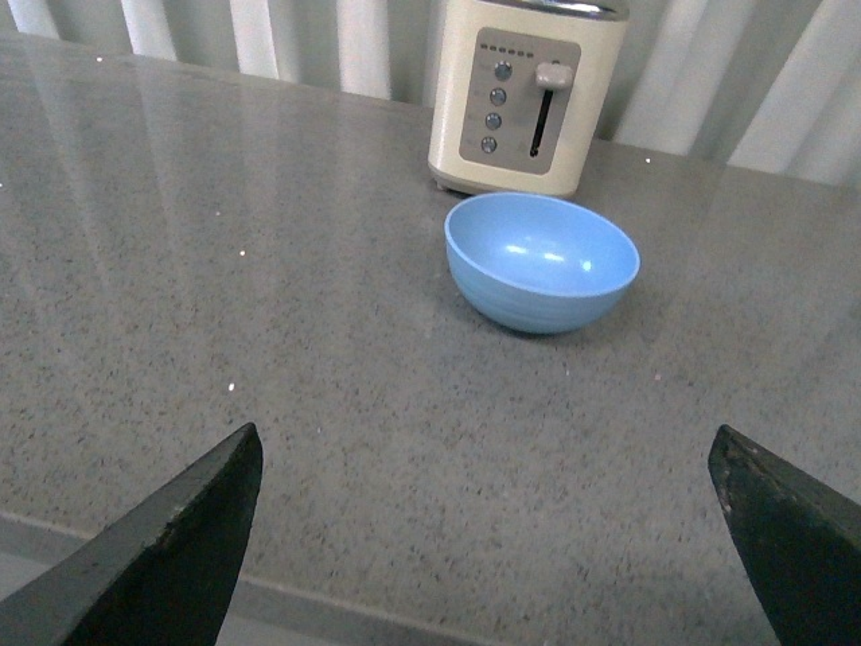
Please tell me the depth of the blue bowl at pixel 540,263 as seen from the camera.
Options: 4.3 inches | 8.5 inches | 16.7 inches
16.7 inches
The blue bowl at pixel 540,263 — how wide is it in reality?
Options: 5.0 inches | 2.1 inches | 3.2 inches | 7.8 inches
5.0 inches
